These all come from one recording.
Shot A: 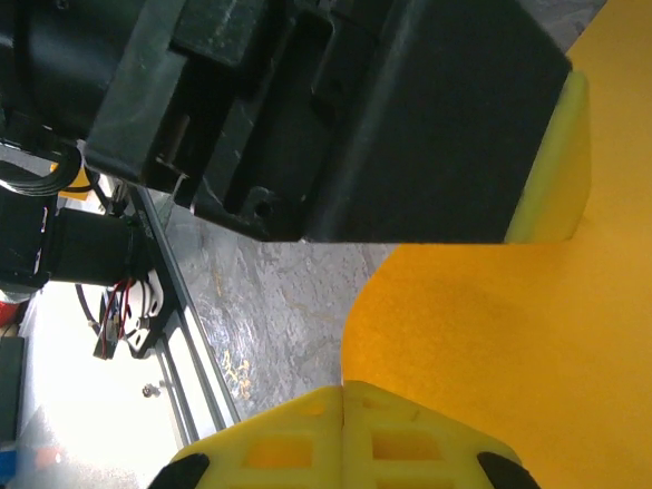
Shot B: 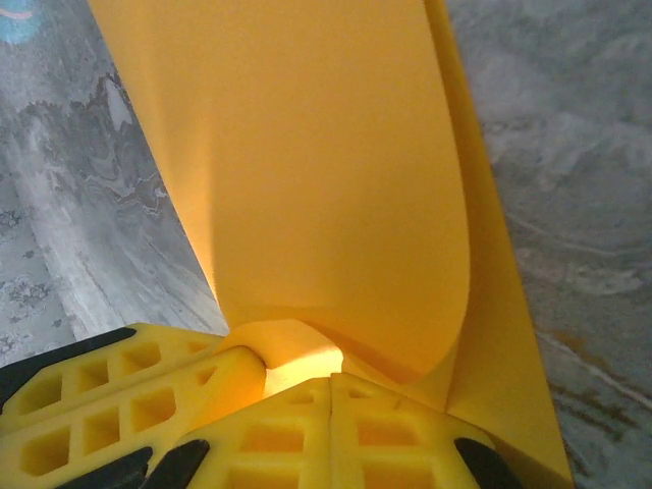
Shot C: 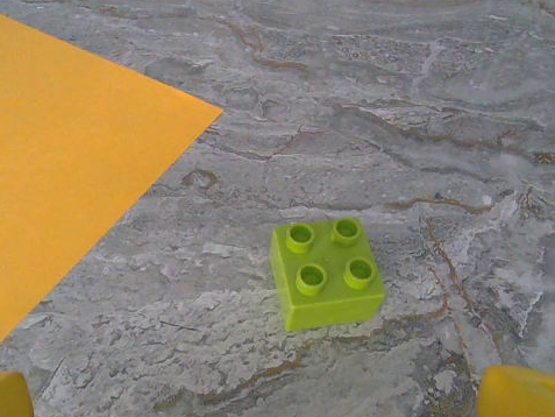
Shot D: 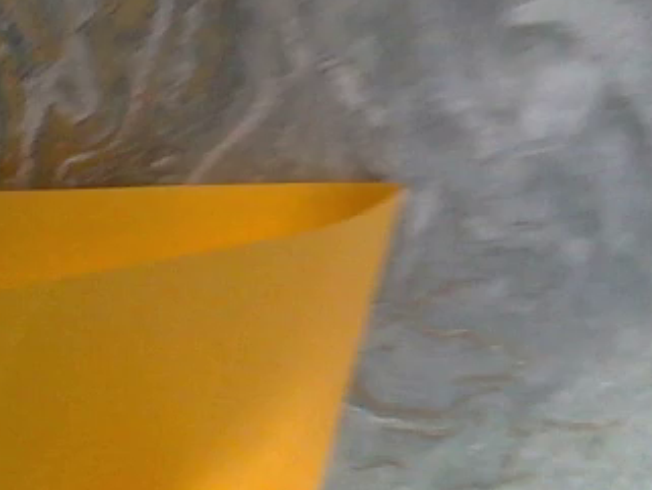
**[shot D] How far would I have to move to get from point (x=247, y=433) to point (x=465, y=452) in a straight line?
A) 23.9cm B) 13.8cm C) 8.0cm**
C

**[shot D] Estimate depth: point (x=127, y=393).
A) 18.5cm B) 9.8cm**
B

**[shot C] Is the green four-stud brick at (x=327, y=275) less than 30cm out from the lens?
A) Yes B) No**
A

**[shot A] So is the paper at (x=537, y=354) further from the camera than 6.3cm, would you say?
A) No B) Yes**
B

